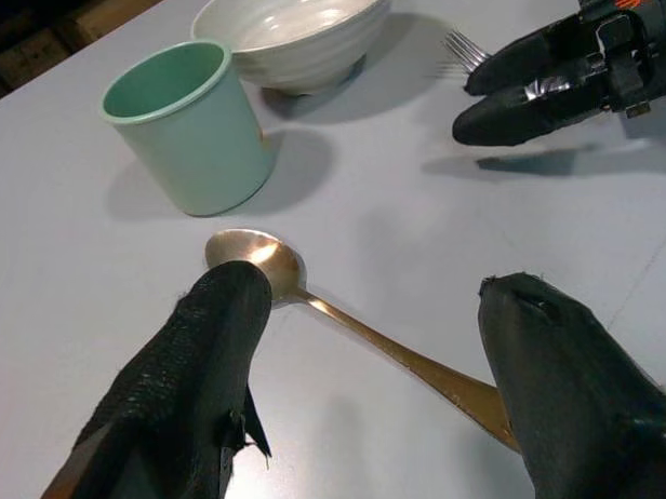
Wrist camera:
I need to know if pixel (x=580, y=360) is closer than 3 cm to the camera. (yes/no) no
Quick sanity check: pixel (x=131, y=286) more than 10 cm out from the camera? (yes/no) yes
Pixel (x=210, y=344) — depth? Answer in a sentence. Pixel (x=210, y=344) sits 6.8 cm from the camera.
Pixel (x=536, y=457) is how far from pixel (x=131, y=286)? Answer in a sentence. A string stretched from pixel (x=131, y=286) to pixel (x=536, y=457) would measure 24.8 cm.
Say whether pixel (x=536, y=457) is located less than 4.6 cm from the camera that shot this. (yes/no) no
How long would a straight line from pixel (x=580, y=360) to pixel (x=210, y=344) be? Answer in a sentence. The estimated distance from pixel (x=210, y=344) to pixel (x=580, y=360) is 5.7 cm.
